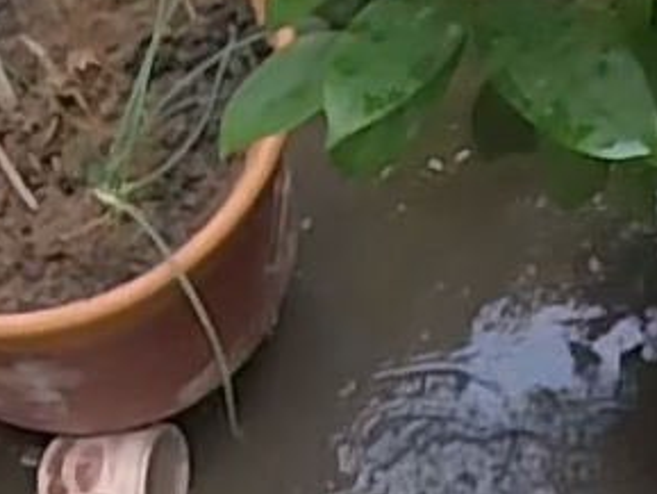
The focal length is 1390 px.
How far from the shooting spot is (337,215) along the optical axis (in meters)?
1.50

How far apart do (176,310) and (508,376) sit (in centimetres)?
41.2

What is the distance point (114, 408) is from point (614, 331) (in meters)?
0.51

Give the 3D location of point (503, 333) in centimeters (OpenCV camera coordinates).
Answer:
(18.1, 8.9, 143.0)

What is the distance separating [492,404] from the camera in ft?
4.57

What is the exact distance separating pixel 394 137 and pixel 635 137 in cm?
8.3

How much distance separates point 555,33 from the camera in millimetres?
416

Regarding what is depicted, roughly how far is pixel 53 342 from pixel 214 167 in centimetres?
19.4

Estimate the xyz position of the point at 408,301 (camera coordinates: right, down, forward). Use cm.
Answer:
(8.4, 5.8, 147.3)

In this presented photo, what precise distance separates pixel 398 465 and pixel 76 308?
42.9 cm

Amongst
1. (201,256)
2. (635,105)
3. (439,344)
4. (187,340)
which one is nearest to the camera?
(635,105)

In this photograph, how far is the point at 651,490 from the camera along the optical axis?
4.334ft

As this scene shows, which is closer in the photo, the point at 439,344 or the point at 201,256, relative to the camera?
the point at 201,256

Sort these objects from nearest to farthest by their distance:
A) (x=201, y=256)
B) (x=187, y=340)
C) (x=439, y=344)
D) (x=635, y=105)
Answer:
1. (x=635, y=105)
2. (x=201, y=256)
3. (x=187, y=340)
4. (x=439, y=344)

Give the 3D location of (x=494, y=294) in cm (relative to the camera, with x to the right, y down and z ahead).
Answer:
(17.5, 5.0, 145.9)

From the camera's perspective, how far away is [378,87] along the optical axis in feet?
1.29

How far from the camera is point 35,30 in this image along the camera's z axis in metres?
1.25

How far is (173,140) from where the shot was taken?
1162 millimetres

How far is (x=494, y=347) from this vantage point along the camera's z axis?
142.2 cm

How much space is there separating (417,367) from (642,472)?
0.832ft

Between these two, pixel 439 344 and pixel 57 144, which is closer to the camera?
pixel 57 144

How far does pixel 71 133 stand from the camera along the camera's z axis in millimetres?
1186
